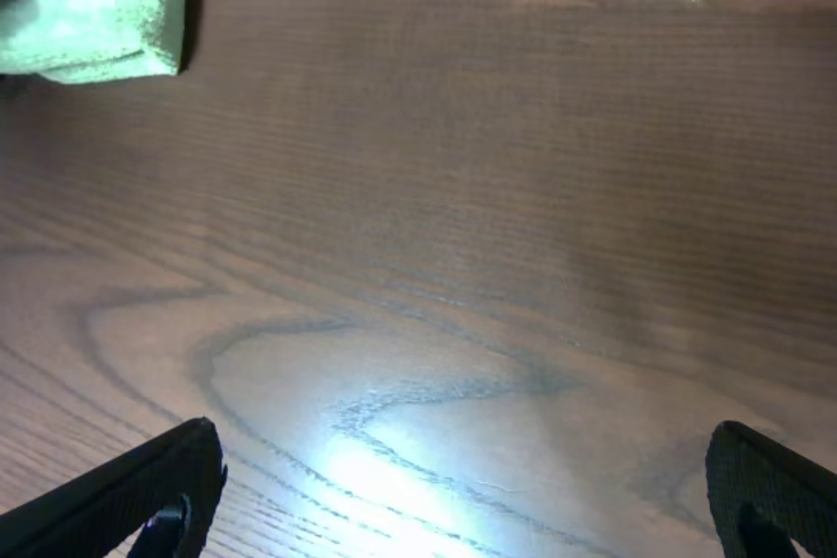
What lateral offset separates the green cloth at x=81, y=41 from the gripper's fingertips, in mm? 218 mm left
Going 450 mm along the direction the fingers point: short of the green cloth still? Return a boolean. False
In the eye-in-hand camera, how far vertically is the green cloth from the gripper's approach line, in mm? 76 mm up
